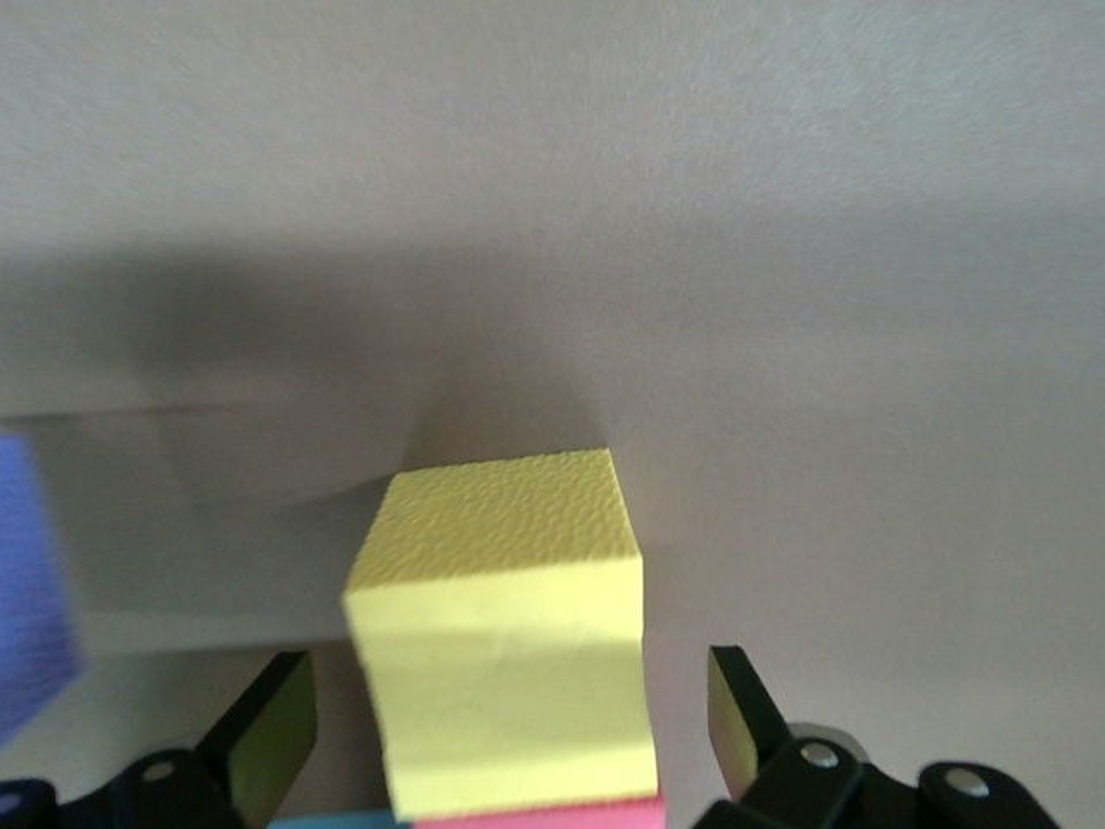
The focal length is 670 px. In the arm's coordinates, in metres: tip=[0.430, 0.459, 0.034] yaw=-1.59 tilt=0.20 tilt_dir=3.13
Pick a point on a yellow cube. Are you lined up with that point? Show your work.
Yellow cube: pixel (501, 665)
Spot straight below the gripper: (512, 660)
Gap right in the image ~ -0.001 m
Gap up in the image ~ 0.013 m
Image right, in the arm's axes = (cos(yaw), sin(yaw)) = (cos(-1.59), sin(-1.59)) = (-0.019, -1.000)
Image up, in the arm's axes = (-sin(yaw), cos(yaw)) = (1.000, -0.019)
Move = gap right * image right + gap up * image up = -0.001 * (-0.019, -1.000) + 0.013 * (1.000, -0.019) = (0.013, 0.001) m
Target = tip + move = (0.430, 0.459) + (0.013, 0.001) = (0.443, 0.460) m
Distance to move = sqrt(0.013**2 + 0.001**2) = 0.013 m
Lined up (within 0.02 m)? 0.013 < 0.02, so yes
